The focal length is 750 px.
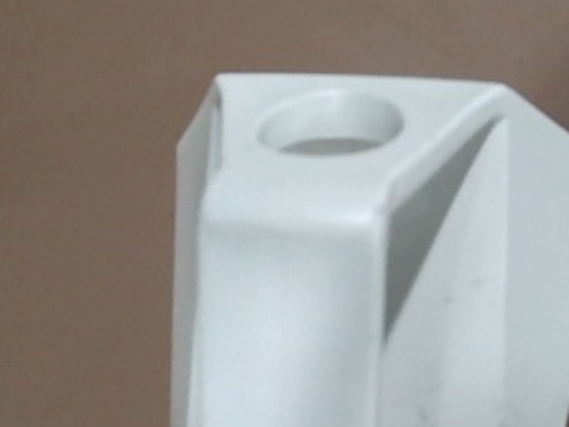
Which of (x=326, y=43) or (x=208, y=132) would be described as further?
(x=326, y=43)

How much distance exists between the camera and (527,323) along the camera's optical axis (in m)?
0.13

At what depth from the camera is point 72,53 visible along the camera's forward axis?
0.64 meters

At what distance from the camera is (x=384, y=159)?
0.358 feet

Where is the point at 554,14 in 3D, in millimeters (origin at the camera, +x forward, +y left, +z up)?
(641, -233, 173)

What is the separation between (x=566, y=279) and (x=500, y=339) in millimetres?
21

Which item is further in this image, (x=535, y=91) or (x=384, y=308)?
(x=535, y=91)

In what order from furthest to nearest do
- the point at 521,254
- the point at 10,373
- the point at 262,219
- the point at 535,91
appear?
the point at 535,91
the point at 10,373
the point at 521,254
the point at 262,219

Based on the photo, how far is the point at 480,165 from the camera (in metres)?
0.12

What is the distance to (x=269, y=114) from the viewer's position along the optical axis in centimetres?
12.3

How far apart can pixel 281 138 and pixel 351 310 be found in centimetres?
3.5

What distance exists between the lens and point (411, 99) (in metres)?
0.12

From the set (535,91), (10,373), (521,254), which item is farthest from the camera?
(535,91)

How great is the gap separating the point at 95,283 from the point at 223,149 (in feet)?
1.54

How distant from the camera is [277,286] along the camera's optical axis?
102 mm

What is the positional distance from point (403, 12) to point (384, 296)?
1.893 feet

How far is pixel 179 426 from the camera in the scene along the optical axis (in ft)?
0.42

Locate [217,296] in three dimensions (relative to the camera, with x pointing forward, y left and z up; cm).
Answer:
(10.4, 0.9, -1.1)

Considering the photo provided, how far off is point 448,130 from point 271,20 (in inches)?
21.64

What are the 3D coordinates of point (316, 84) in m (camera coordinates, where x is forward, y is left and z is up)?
(0.130, -0.006, 0.022)

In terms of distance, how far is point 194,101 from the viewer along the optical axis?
618 millimetres

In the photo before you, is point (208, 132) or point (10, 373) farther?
point (10, 373)
